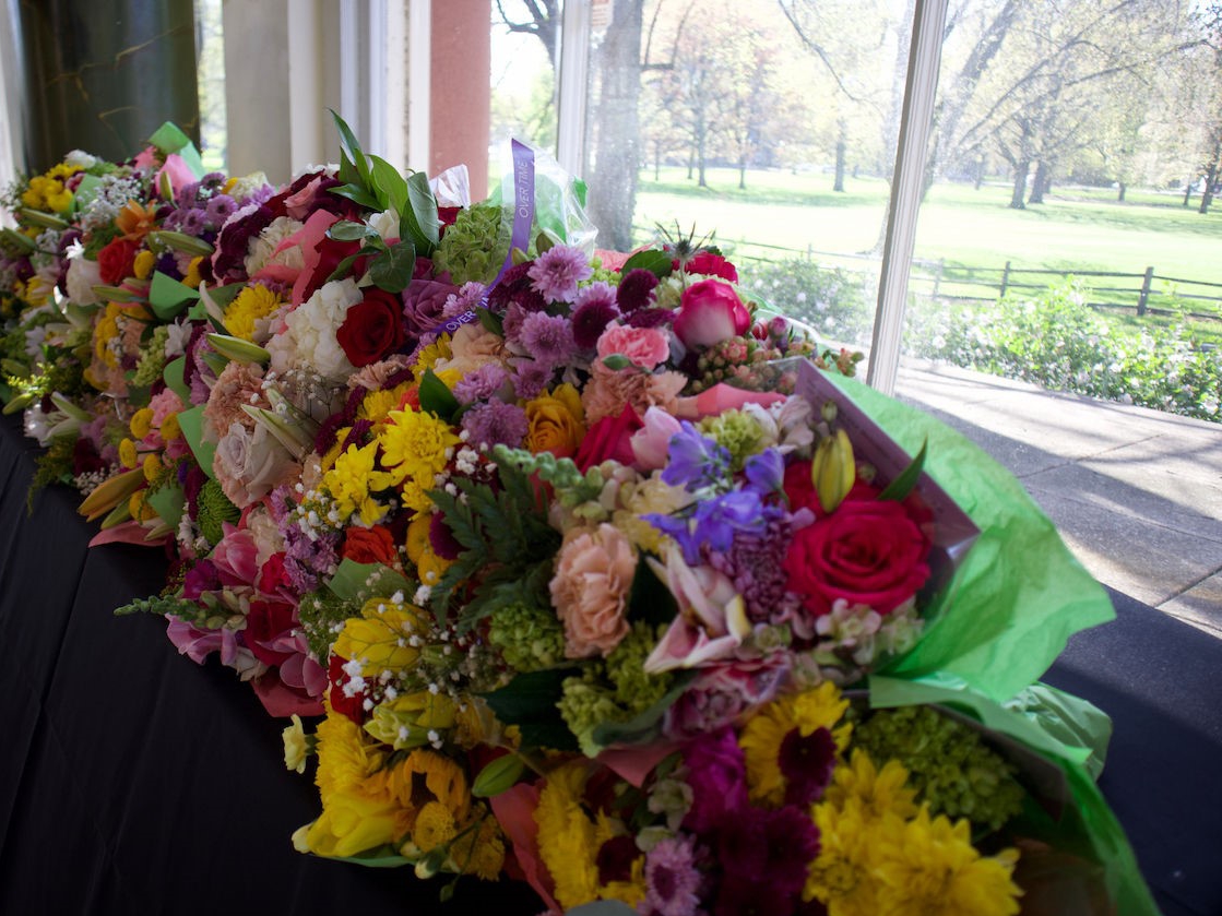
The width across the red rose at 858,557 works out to 74mm.
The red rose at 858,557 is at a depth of 702mm.
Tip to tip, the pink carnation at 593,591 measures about 71mm.
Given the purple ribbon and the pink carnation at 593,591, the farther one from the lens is the purple ribbon.
